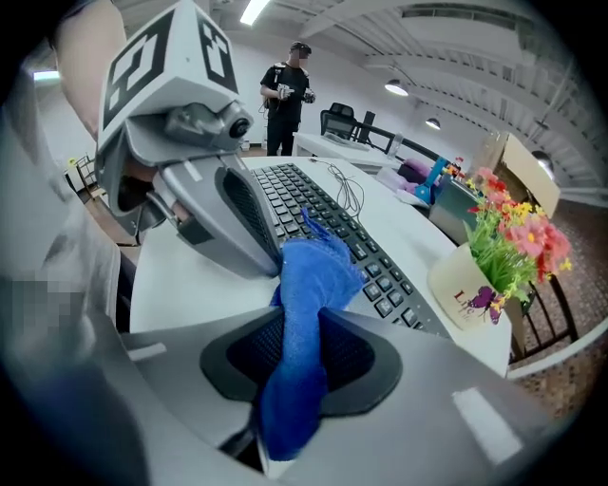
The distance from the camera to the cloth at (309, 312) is 0.091 m.
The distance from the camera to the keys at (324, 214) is 0.200 m.
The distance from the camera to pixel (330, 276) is 0.112 m.
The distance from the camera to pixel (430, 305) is 0.150 m.
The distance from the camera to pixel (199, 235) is 0.070 m.
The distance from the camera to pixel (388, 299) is 0.125 m.
